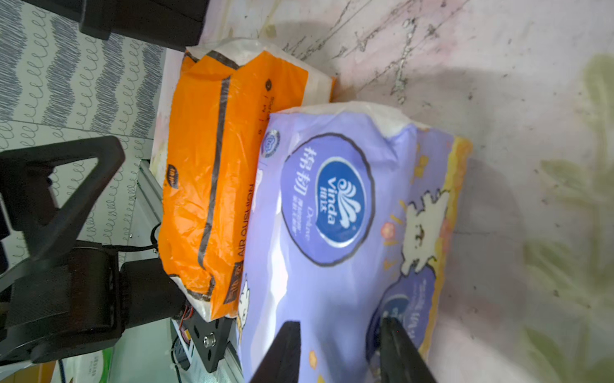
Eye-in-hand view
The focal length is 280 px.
In this picture, how far from the camera is the spot at pixel (441, 320)? Round it. Reply in plain English.
13cm from the camera.
Say the depth of the spot at pixel (612, 97). Round it. Reply in plain English.
I'd estimate 9cm.
how far away is the spot at pixel (367, 60) from the camera in this shot
Round it. Reply in plain English.
About 17cm from the camera.
What's the distance from my viewpoint to the spot at pixel (252, 292)? Round it. Reply in plain English.
Maybe 14cm.
Of the spot at pixel (134, 109) and the spot at pixel (591, 69), which one is farther from the camera? Reply in plain English.
The spot at pixel (134, 109) is the farther one.
Find the depth of the spot at pixel (90, 105). Round it. Reply in plain English.
I'd say 50cm.
